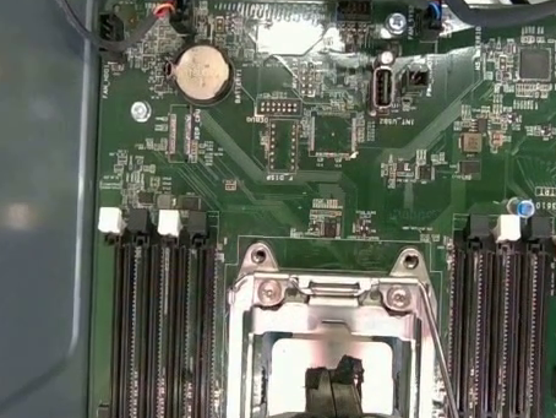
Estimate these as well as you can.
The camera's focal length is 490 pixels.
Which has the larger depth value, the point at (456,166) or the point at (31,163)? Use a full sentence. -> Between the point at (456,166) and the point at (31,163), the object deeper in the scene is the point at (456,166).
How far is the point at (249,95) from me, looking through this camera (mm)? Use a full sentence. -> The estimated depth of the point at (249,95) from the camera is 181 mm.
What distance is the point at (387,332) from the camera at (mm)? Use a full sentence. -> From the viewpoint of this photo, the point at (387,332) is 173 mm away.
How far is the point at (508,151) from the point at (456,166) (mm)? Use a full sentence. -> Measured in 3D, the distance from the point at (508,151) to the point at (456,166) is 20 mm.
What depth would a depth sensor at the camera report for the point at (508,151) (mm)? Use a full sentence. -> The point at (508,151) has a depth from the camera of 175 mm.
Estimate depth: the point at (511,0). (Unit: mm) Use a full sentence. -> The camera depth at the point at (511,0) is 180 mm.
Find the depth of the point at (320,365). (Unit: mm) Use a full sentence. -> Seen from the camera, the point at (320,365) lies at a depth of 173 mm.
